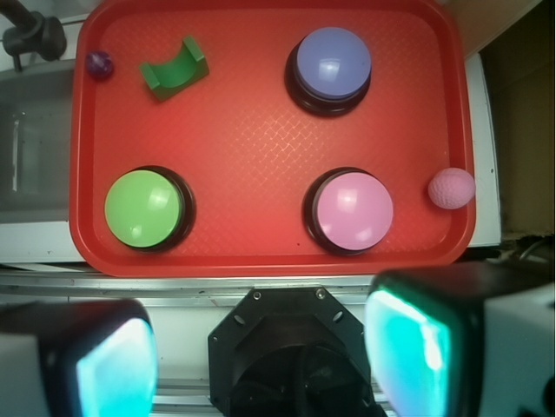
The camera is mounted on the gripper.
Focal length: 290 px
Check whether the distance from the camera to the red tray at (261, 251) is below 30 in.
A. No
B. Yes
B. Yes
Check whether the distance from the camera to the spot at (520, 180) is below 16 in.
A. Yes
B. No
A. Yes
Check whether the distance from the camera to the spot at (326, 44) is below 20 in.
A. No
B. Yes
B. Yes
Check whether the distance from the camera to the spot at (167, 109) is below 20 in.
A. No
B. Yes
B. Yes
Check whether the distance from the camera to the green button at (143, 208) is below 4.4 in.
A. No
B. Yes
A. No
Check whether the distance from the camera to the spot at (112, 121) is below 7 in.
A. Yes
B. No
B. No
